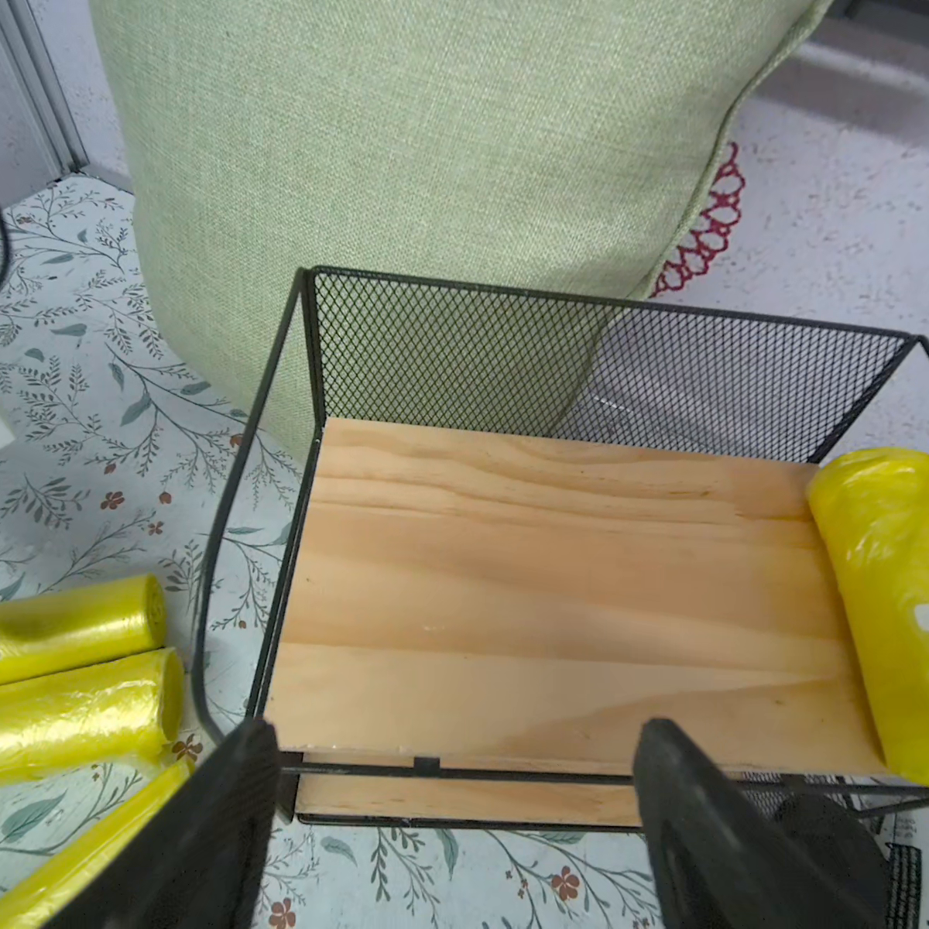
Moving sideways, through which edge could the yellow roll leave the frame only after the longer trip: right or left? -> Left.
After mirroring the image left-to-right, on which side of the gripper, right or left, would the yellow roll sit? -> Left.
